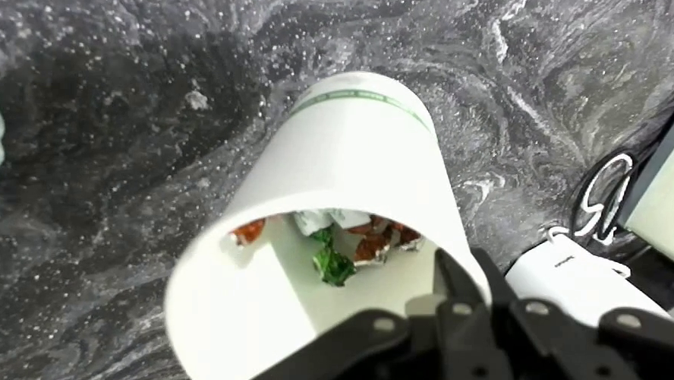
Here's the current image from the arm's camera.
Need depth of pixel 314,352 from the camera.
10.9 cm.
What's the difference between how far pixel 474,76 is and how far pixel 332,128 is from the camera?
25.6 cm.
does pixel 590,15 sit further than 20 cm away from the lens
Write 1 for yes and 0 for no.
1
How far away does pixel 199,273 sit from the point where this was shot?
15.6 cm.
